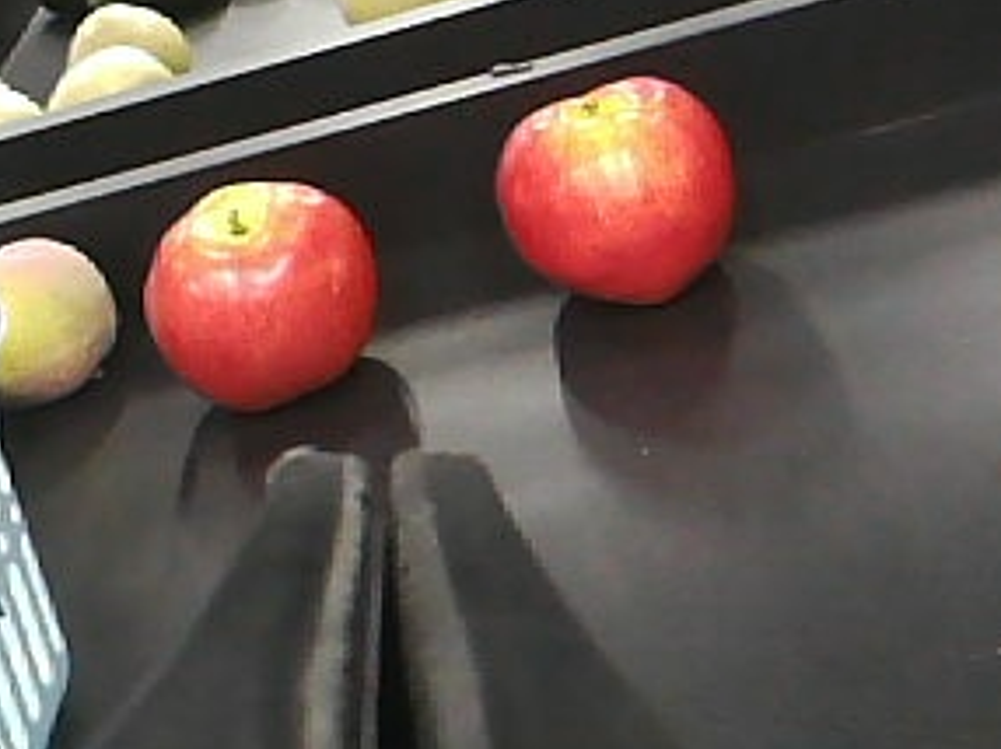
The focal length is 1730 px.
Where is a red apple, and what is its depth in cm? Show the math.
Location: (617, 183)
Edge pixels: (498, 190), (736, 190)
Span in pixels = 736 − 498 = 238 px
Actual span ≈ 9.6 cm
Distance from the camera = focal length × actual span ÷ span in pixels = 1730 × 9.6 ÷ 238 = 69.8 cm
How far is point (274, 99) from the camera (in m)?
0.922
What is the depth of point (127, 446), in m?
0.740
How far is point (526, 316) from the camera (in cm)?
74.3
